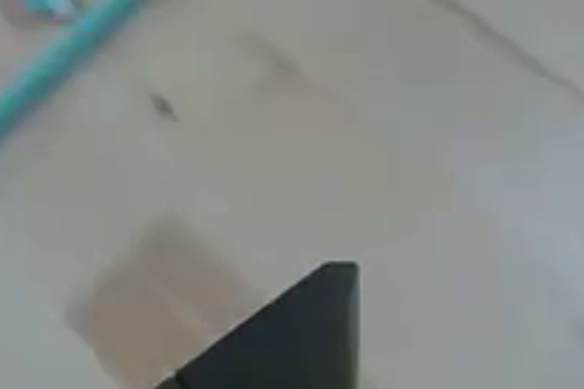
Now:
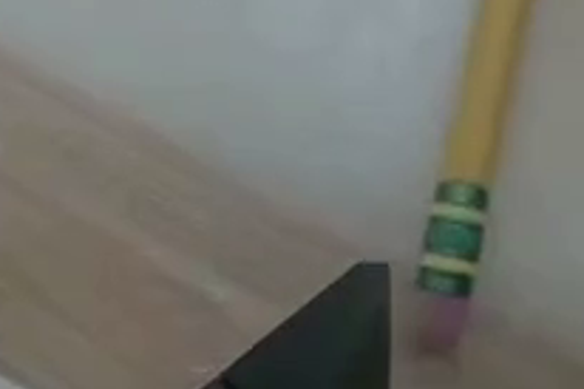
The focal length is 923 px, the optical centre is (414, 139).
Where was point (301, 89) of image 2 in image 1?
out of view
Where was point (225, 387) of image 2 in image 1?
on the gripper
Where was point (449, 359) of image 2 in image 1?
out of view
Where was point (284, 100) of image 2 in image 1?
out of view
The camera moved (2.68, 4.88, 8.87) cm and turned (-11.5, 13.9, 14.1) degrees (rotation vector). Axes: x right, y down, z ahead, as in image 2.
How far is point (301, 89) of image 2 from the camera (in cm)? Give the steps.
In image 1: out of view, so can't triangulate
Estimated depth ≈ 13.1 cm
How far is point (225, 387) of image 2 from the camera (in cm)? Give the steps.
In image 1: it moves with the camera, so can't triangulate
Estimated depth ≈ 7.2 cm
